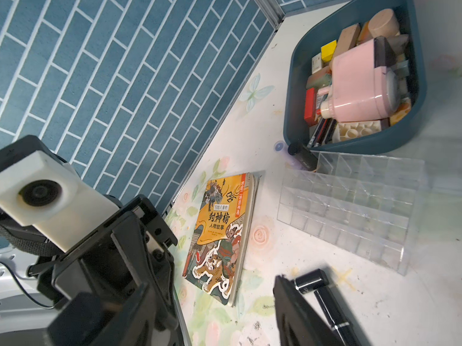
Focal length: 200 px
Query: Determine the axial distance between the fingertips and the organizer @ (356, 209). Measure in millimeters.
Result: 160 mm.
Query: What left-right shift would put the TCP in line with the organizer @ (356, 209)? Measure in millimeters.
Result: 193 mm to the right.
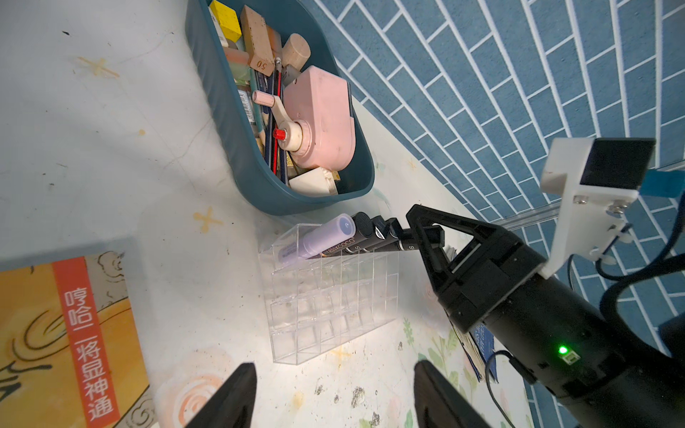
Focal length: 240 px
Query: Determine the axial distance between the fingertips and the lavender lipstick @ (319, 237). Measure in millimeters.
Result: 91 mm.
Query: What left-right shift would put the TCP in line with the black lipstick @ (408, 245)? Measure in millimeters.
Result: 65 mm to the right.
